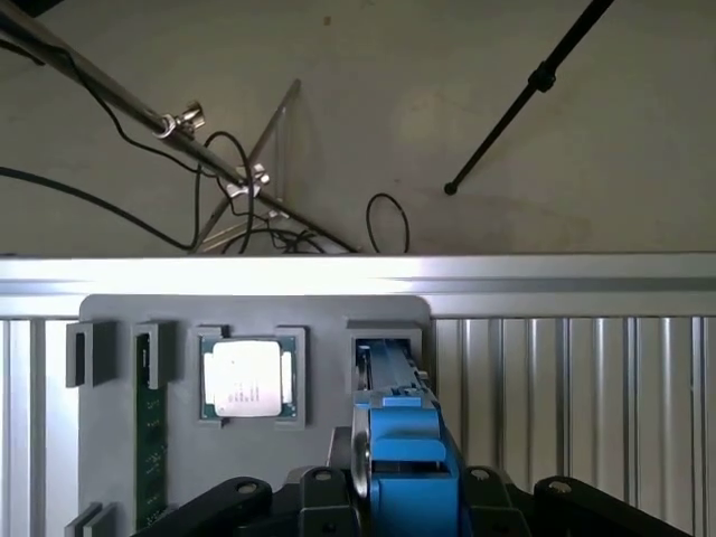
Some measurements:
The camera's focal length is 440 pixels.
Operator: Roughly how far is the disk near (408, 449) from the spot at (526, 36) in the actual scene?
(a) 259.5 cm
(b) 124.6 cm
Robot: b
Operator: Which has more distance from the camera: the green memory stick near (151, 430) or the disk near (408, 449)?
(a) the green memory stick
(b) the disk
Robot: a
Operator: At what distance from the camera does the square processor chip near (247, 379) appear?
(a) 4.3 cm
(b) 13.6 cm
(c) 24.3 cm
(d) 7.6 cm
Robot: c
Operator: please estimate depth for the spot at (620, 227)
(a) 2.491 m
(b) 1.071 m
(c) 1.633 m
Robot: b
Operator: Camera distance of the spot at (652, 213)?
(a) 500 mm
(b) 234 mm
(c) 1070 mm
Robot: c
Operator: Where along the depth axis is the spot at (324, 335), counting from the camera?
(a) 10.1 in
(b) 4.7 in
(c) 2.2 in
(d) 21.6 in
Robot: a
